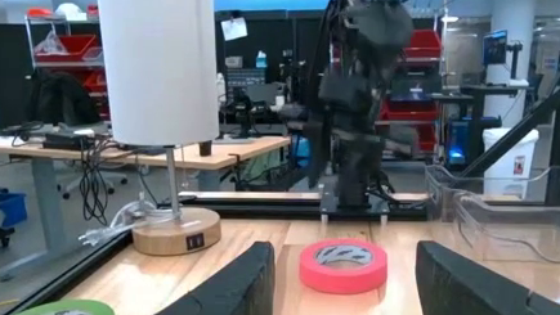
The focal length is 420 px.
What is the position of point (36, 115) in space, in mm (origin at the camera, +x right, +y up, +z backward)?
(-2023, 345, -3658)

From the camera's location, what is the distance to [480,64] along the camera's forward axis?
4647 mm

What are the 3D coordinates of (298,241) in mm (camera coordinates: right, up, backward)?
(30, -137, -673)

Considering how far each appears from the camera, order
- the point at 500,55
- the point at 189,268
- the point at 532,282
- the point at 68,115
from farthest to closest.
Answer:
the point at 500,55, the point at 68,115, the point at 189,268, the point at 532,282

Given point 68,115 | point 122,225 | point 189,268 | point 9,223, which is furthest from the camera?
point 68,115

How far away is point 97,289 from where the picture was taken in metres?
0.539

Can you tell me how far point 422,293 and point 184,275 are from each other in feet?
1.677

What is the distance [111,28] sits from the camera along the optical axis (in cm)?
58.7

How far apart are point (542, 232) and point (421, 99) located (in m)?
3.953

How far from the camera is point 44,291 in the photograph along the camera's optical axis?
0.514m

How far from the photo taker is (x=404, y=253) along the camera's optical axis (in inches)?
23.73

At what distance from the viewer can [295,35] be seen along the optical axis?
15.793ft

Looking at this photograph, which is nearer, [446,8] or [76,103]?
[76,103]

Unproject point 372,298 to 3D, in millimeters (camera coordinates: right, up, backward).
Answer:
(111, -170, -482)

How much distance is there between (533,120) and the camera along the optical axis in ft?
2.286

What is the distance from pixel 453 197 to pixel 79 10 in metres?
5.418

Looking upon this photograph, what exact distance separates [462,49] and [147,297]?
490.9 centimetres

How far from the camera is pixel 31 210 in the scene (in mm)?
3765

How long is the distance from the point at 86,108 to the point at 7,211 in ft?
3.509

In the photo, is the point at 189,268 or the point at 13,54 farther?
the point at 13,54

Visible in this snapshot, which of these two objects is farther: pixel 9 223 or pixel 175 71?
pixel 9 223

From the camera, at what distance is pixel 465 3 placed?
4.837 meters

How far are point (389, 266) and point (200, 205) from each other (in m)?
0.439
